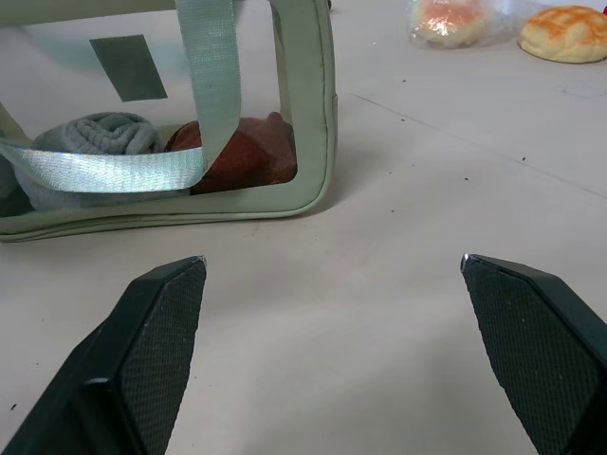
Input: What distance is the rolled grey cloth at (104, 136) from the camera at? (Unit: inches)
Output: 9.2
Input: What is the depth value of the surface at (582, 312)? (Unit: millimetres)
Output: 67
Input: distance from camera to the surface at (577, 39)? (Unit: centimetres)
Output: 38.8
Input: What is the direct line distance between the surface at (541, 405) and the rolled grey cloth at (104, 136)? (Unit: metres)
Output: 0.251
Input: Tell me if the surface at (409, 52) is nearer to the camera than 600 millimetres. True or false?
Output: True
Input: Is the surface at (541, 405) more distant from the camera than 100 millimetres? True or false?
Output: False
